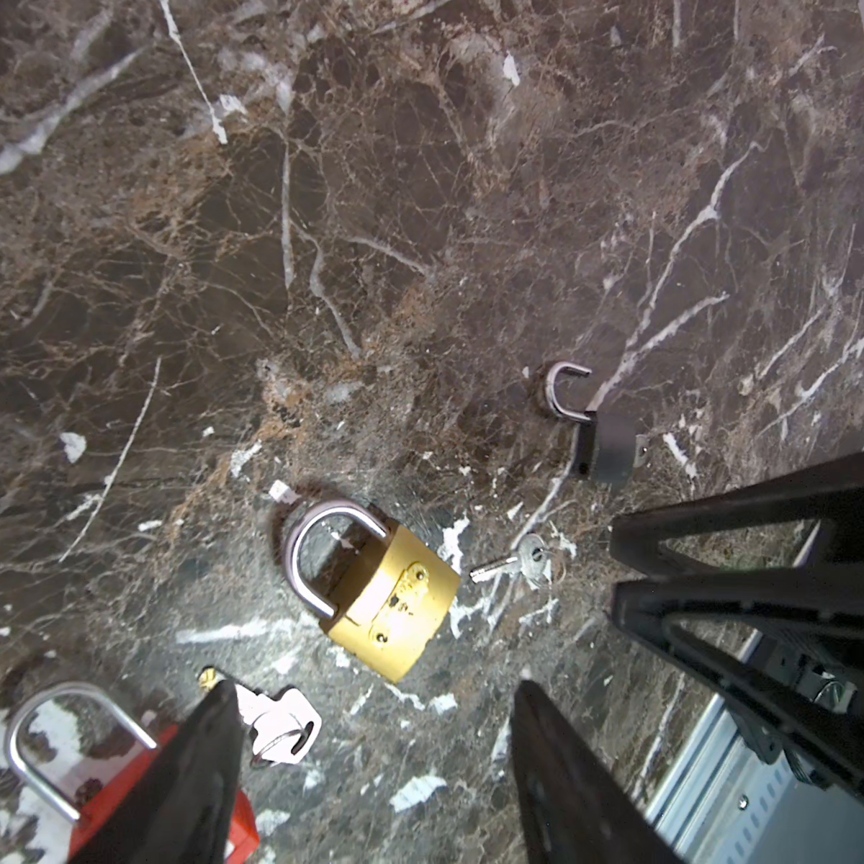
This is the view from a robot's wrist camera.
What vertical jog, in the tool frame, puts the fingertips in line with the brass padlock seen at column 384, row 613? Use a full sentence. For the arm to point straight at the brass padlock seen at column 384, row 613, its up/down shift in the end effector's frame is 5.1 centimeters down.
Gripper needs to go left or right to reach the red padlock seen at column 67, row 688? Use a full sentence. In this image, the red padlock seen at column 67, row 688 sits on the gripper's left.
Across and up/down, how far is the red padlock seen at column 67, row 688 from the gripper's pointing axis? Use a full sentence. Aligning the claw with the red padlock seen at column 67, row 688 in the tool frame takes 8.9 centimeters left and 4.1 centimeters down.
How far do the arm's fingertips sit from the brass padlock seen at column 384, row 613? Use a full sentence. The distance from the fingertips to the brass padlock seen at column 384, row 613 is 8.9 centimeters.
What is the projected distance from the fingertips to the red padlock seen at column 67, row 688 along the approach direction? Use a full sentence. In the gripper's forward direction, the gap from the tips to the red padlock seen at column 67, row 688 measures 3.6 centimeters.
